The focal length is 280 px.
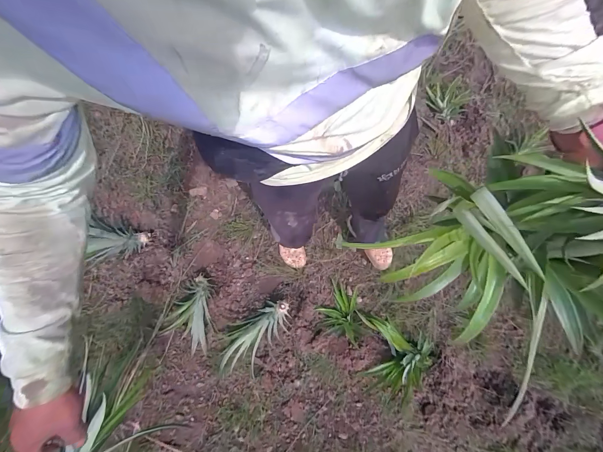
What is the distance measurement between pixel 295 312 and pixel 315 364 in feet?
0.842

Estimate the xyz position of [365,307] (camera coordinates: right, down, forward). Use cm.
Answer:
(30.3, 38.6, 134.7)

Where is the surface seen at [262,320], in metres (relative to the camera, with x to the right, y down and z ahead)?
(-0.164, 0.403, 1.203)

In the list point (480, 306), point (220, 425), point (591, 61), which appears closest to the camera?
point (591, 61)

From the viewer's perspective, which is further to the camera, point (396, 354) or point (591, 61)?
point (396, 354)

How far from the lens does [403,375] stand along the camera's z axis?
3.884 feet

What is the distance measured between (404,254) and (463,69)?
0.909m

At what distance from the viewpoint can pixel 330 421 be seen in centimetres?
131.7

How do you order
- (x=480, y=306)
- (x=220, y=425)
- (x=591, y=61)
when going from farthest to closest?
(x=220, y=425) → (x=480, y=306) → (x=591, y=61)

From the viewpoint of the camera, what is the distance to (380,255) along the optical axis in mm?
1236

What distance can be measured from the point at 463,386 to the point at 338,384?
23.78 inches

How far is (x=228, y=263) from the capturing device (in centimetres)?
133.8

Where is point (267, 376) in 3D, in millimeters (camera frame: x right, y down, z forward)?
(-155, 688, 1294)

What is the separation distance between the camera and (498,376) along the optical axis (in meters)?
1.404

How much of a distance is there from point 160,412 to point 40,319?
1213 millimetres

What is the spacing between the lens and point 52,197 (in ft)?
1.010

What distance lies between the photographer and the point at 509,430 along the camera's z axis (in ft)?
4.559

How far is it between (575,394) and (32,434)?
2028 millimetres

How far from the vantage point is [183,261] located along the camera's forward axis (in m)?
1.303

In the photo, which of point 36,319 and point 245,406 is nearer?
point 36,319

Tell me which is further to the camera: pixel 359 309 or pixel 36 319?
pixel 359 309

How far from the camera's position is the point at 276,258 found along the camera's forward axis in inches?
52.31

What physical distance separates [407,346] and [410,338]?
0.083 m
